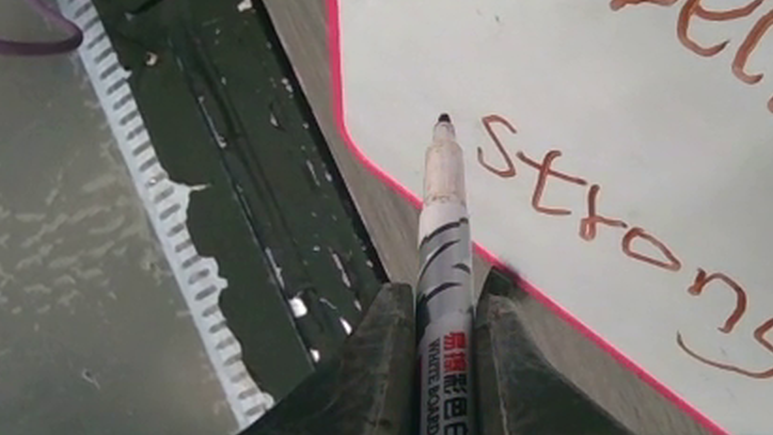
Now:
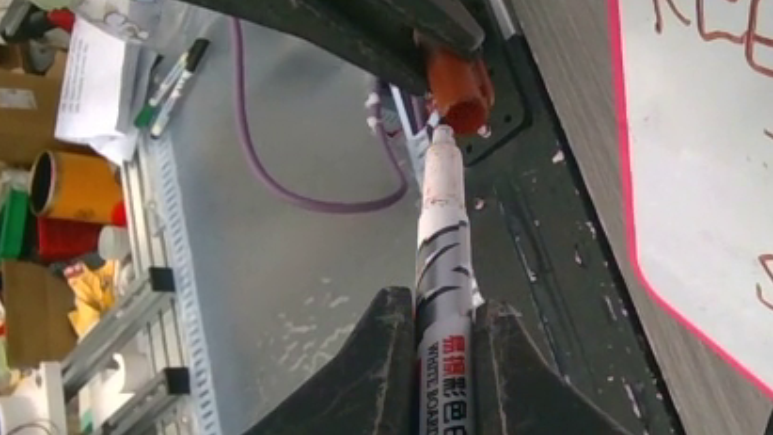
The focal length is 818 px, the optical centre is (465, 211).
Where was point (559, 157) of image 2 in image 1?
[246, 4]
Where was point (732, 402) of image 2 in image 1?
hidden
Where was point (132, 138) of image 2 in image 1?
out of view
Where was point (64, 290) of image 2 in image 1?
out of view
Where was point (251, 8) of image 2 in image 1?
moved
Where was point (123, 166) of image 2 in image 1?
out of view
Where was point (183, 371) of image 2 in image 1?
out of view
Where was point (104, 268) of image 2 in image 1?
out of view
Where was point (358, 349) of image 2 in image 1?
on the gripper
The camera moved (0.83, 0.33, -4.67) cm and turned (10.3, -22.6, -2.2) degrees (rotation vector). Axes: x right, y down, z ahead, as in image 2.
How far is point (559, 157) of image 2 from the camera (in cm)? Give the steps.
In image 1: (246, 4)
Lens distortion: small
With the camera's turn undone = (246, 4) rotated by (-10.3, 22.6, 2.2) degrees = (581, 158)
Parallax in x = 581 − 559 = 22 px
Pixels from centre = 581 − 465 = 116 px
Depth = (focal length × move right − pixels from centre × move ahead) ÷ parallax = (818 × 0.83 − 116 × (-4.67)) ÷ 22 = (678.94 − (-541.72)) ÷ 22 = 1220.66 ÷ 22 = 55.5 cm
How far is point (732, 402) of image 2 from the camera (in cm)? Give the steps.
In image 1: hidden, so can't triangulate
Estimated depth ≈ 44.7 cm
